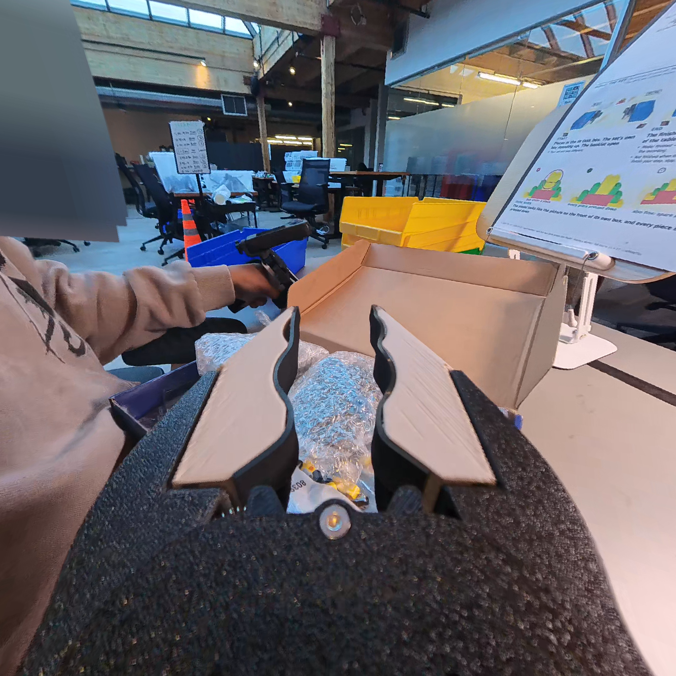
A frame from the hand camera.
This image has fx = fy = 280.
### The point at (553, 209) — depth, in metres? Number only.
0.435

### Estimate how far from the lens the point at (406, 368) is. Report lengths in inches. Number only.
3.7

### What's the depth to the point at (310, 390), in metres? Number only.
0.253

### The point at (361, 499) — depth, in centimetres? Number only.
19.1

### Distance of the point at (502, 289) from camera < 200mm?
No

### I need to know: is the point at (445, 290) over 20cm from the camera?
Yes

